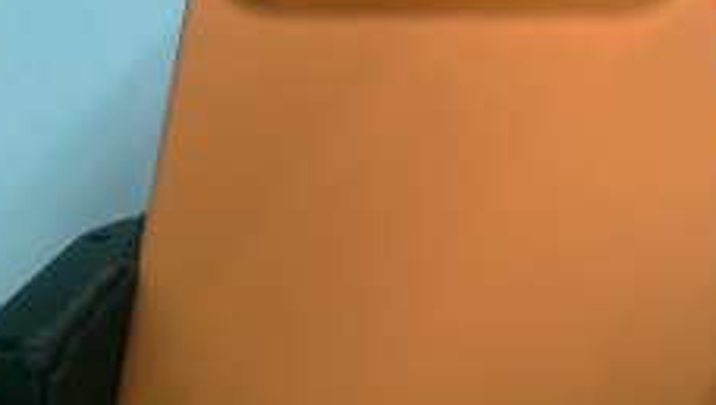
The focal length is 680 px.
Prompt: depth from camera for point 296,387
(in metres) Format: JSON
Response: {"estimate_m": 0.069}

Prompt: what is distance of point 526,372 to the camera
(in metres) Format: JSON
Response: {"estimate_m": 0.068}

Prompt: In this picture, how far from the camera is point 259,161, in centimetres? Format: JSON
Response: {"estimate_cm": 7.7}

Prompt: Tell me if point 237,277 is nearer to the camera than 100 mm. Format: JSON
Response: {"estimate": true}

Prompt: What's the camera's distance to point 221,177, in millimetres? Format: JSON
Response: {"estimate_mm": 77}

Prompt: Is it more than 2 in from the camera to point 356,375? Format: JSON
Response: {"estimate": true}

